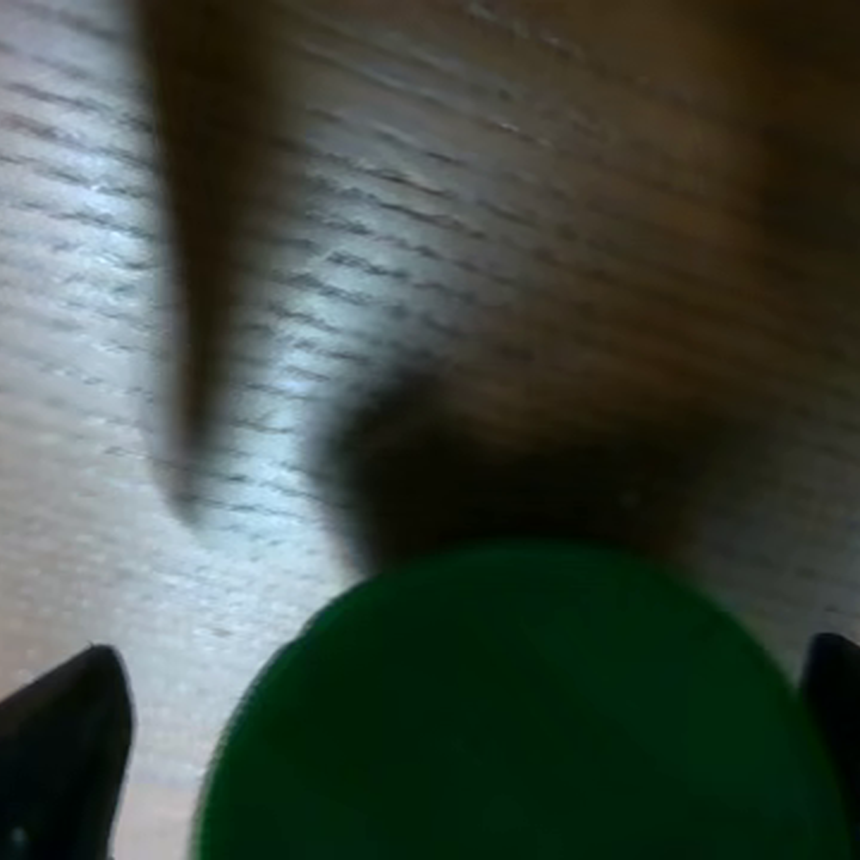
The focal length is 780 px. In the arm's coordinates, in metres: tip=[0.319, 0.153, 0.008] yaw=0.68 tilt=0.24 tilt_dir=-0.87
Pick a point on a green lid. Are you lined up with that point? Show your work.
Green lid: pixel (519, 705)
Spot straight below the gripper: (450, 580)
Offset right in the picture: about 0.008 m
Offset up in the picture: about 0.016 m (measured parallel to the ground, though from here the point appears below the landing spot)
Picture right, in the arm's axes = (cos(yaw), sin(yaw)) = (cos(0.68), sin(0.68)) = (0.778, 0.629)
Picture up, in the arm's axes = (-sin(yaw), cos(yaw)) = (-0.629, 0.778)
Move = offset right * picture right + offset up * picture up = 0.008 * (0.778, 0.629) + 0.016 * (-0.629, 0.778) = (-0.004, 0.017) m
Target = tip + move = (0.319, 0.153) + (-0.004, 0.017) = (0.315, 0.170) m
Distance to move = sqrt((-0.004)^2 + 0.017^2) = 0.017 m
Lined up (within 0.02 m)? 0.017 < 0.02, so yes
